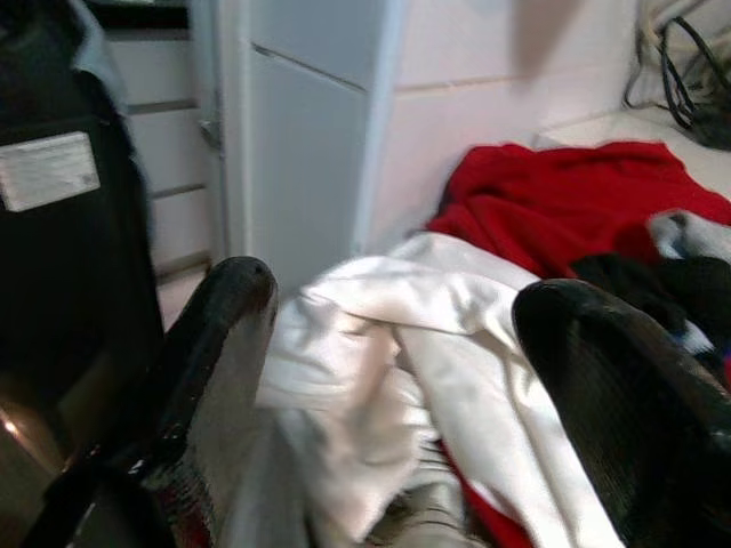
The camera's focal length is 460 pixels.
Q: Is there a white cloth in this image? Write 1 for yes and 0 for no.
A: 1
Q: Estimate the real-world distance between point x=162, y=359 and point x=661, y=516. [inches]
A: ~2.8 in
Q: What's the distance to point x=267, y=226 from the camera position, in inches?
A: ~14.6 in
